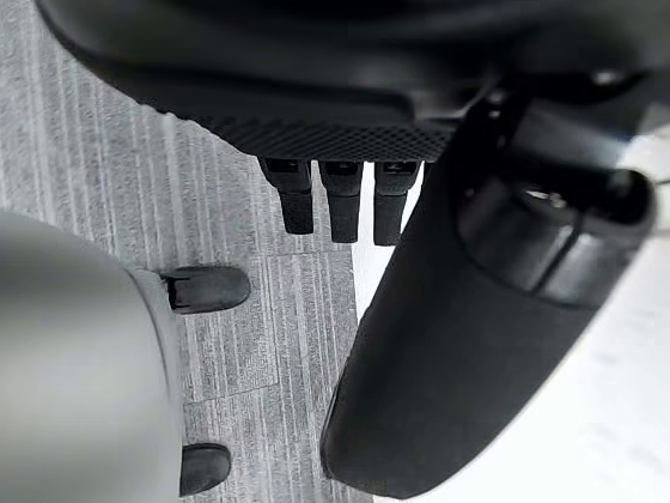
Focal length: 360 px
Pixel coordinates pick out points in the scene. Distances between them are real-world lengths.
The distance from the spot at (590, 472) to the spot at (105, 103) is 27.1 in.
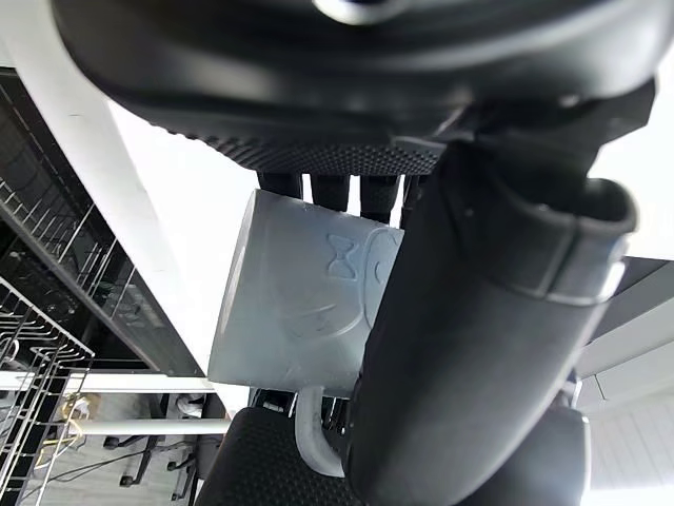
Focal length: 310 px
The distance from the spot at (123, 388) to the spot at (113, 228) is 25.0 in.
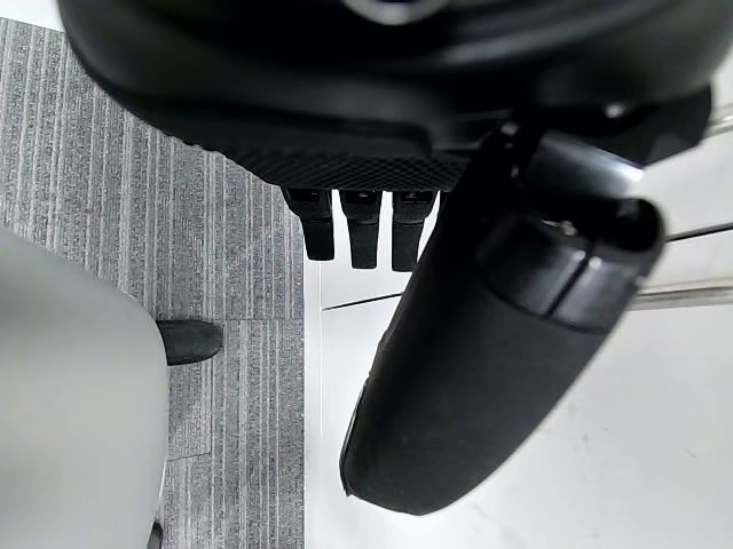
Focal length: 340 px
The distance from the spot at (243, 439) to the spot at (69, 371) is 18.7 in.
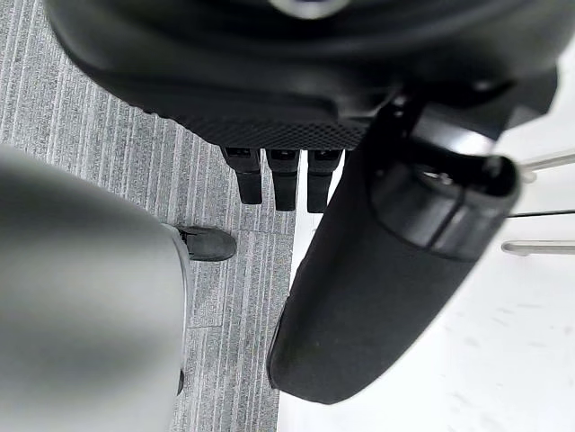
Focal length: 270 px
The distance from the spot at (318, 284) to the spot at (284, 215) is 23.1 in.
